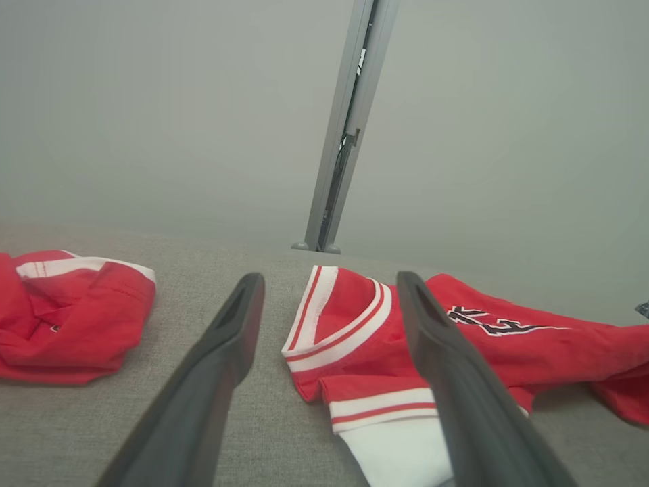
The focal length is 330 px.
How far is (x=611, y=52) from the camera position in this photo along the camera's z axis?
609mm

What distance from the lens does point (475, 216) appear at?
29.54 inches

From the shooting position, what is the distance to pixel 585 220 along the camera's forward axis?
0.768m

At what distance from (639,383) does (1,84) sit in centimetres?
94.5

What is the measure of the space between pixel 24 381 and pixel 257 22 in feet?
1.865

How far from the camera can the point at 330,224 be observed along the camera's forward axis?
0.739m

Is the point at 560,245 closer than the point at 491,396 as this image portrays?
No

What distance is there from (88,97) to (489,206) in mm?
811

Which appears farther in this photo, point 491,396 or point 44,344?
point 44,344

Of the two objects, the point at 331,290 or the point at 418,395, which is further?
the point at 331,290

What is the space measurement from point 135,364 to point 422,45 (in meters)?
0.648

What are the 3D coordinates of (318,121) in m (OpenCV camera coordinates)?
(-0.011, -0.226, 0.625)

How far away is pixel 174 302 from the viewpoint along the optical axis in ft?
0.946

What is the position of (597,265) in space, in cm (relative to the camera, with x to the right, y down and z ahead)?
(72.1, 5.7, 83.0)

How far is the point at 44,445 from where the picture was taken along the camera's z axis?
16.8cm

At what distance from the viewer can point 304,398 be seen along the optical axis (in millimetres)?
221

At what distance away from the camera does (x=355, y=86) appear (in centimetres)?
62.5
